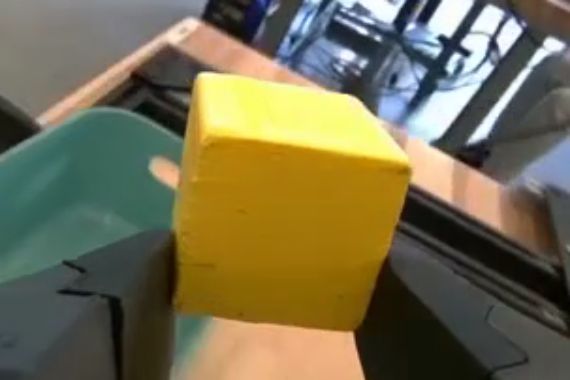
> What is the true 3D distance from the teal bin near (70, 194) to the yellow block near (296, 168), in centimetres?
22
> the yellow block near (296, 168) how wide
Report lengths in centimetres.
3
> How far away does the yellow block near (296, 168) sit from the point where this was shot, in centimetres?
8
